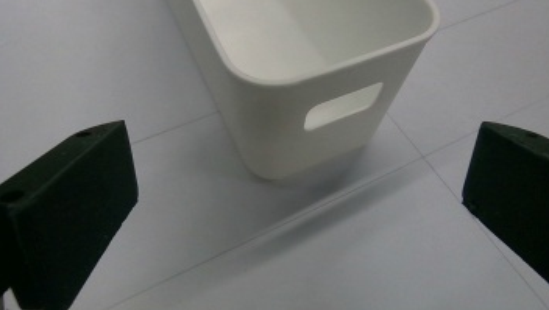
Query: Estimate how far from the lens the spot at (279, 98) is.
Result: I'd estimate 0.131 meters.
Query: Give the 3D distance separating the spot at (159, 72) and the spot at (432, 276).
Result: That's roughly 0.227 meters.
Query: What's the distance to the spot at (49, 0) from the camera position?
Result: The depth is 0.299 meters.
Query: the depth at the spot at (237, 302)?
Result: Roughly 0.172 meters.
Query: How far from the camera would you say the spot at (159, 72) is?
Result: It's 0.256 meters away.
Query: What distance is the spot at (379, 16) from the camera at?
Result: Maybe 0.181 meters.
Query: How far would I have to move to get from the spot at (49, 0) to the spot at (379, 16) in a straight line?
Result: Straight line: 0.287 meters.
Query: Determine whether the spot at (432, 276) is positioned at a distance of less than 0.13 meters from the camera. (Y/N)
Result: N
